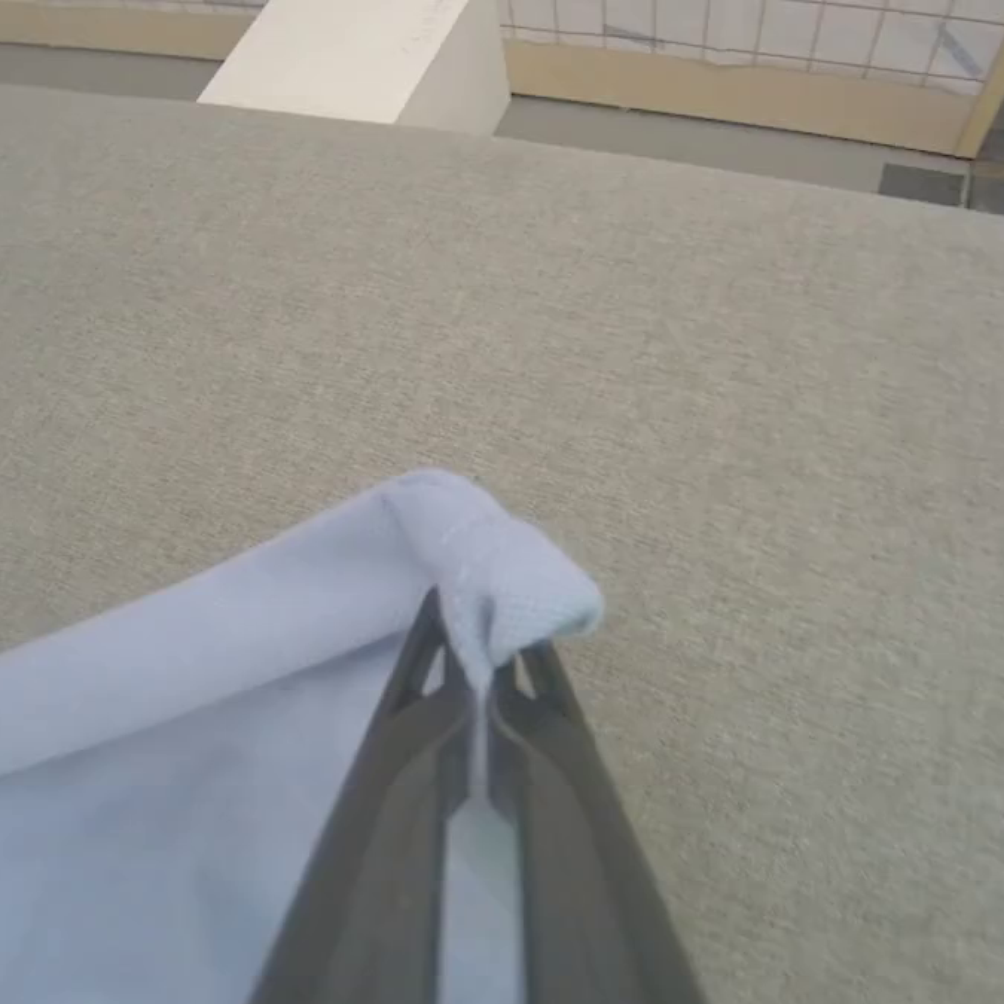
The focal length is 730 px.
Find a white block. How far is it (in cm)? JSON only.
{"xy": [365, 60], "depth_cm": 67.6}
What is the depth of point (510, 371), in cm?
24.2
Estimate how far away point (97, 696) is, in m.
0.17
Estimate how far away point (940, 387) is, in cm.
21.7
